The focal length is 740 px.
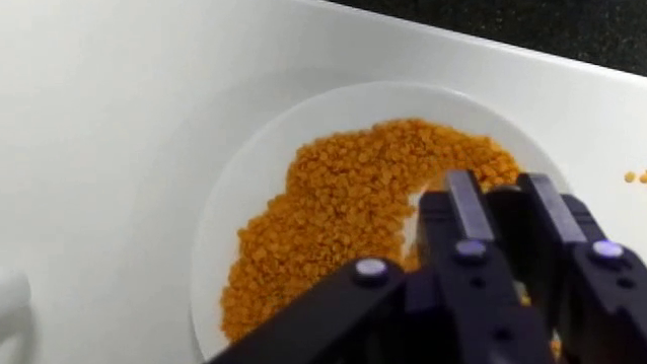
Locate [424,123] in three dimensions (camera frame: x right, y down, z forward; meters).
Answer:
(0.046, -0.027, 0.327)

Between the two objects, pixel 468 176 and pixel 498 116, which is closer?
pixel 468 176

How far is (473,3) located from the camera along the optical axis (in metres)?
1.179

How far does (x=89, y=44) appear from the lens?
0.360 meters

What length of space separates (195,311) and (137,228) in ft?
0.162

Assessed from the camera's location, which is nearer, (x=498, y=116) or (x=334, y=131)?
(x=498, y=116)

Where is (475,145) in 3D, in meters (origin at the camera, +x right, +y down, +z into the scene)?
(0.068, -0.016, 0.324)

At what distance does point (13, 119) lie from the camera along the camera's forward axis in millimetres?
367

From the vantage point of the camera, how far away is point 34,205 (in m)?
0.370

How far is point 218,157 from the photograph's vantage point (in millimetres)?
356

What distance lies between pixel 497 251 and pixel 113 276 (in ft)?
0.906

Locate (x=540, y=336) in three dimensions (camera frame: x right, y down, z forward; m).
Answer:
(0.029, 0.021, 0.098)

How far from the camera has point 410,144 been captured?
0.330m

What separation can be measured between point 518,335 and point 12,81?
329mm

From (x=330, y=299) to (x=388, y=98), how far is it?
223 mm

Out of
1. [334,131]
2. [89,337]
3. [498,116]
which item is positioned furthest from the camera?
[89,337]

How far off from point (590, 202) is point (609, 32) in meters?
0.931

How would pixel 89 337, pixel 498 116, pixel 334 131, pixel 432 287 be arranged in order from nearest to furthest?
pixel 432 287
pixel 498 116
pixel 334 131
pixel 89 337

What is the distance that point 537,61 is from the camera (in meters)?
0.333

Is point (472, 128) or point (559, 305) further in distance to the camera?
point (472, 128)

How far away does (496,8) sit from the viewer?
1.176 m

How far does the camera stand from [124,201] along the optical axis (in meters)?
0.363

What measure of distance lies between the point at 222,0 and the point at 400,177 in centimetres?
12.1
